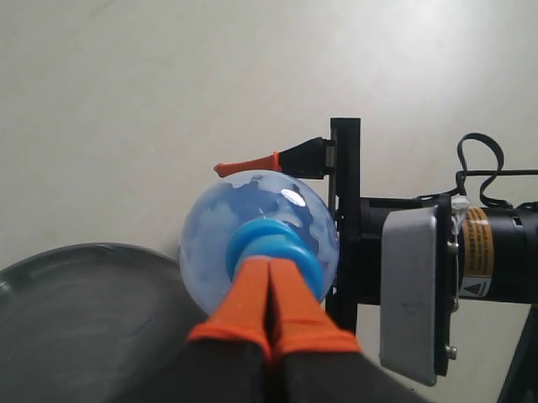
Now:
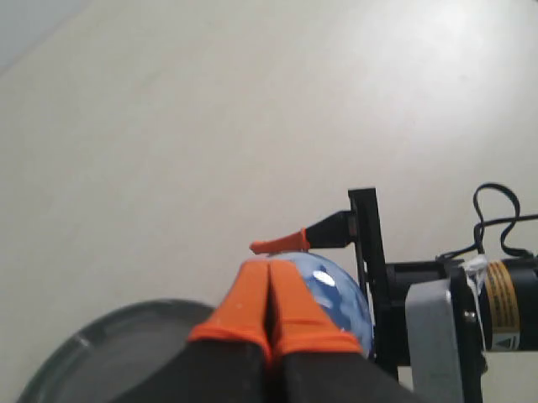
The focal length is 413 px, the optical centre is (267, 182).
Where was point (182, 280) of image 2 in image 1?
[126, 222]
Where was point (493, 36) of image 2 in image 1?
out of view
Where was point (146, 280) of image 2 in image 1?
[83, 220]
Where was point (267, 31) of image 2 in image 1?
out of view
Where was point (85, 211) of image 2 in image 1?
[9, 136]
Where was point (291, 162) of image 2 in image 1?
[257, 99]
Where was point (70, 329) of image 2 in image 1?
out of view
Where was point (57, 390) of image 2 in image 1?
out of view
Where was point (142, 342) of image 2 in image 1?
[75, 290]
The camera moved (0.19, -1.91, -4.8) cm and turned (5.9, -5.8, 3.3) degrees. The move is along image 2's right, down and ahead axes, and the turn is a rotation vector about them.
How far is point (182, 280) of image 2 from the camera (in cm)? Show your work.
Same point in image 1: (126, 222)
Lens distortion: small
Corrected for the turn = (126, 222) rotated by (-5.9, 5.8, -3.3) degrees = (173, 271)
Parallax in x = 173 - 182 = -9 px, too small to triangulate
Depth by eye ~ 42.4 cm
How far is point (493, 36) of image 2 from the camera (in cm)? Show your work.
Same point in image 1: out of view, so can't triangulate
Depth by eye ~ 61.5 cm
